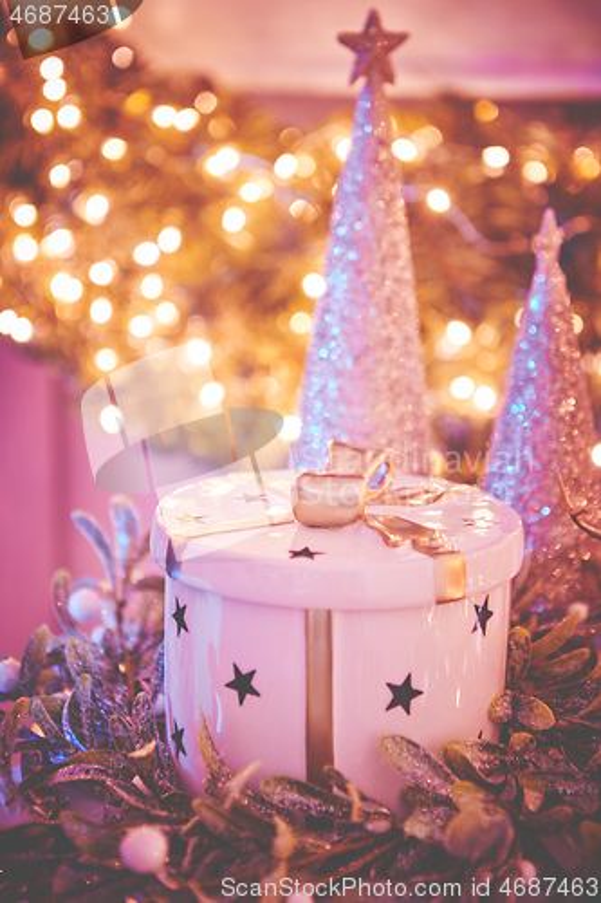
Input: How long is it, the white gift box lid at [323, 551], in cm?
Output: 15.1 centimeters
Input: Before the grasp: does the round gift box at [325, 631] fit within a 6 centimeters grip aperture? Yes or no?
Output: No
